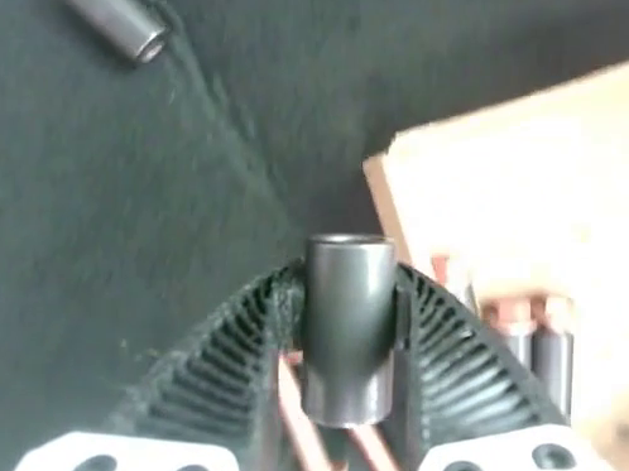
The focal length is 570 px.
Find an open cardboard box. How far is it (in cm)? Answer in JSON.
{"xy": [620, 184], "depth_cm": 27.7}
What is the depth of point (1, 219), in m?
0.218
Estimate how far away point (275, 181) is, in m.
0.244
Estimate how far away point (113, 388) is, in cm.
22.2
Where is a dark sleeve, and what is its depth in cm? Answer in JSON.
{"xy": [347, 330], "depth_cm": 11.9}
